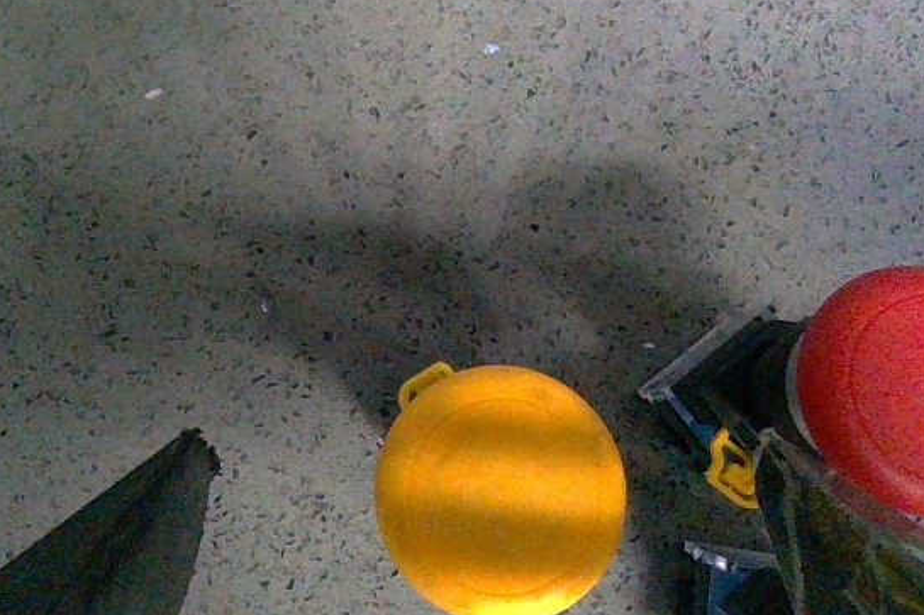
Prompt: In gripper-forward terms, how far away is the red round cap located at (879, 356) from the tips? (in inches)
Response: about 0.3 inches

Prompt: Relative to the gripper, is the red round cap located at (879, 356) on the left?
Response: no

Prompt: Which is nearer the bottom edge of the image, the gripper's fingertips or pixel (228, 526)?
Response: pixel (228, 526)

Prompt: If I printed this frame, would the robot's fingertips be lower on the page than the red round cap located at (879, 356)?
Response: yes

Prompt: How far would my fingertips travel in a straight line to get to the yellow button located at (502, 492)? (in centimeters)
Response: about 0.6 centimeters

